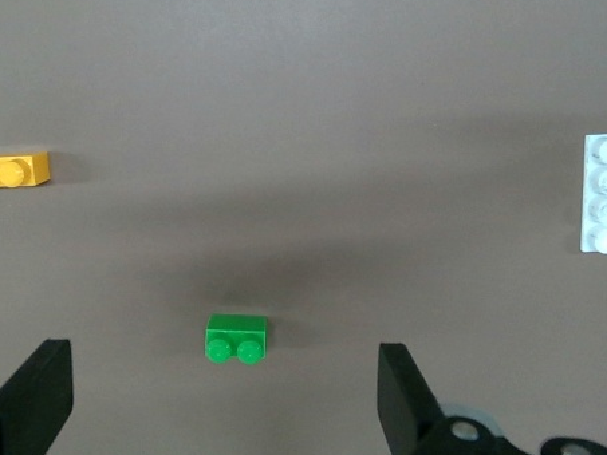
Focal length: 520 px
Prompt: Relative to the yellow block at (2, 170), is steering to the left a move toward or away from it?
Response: toward

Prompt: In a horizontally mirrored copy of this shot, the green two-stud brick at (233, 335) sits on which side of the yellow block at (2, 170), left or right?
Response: left

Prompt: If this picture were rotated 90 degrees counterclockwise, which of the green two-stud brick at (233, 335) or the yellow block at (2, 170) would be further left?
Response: the yellow block

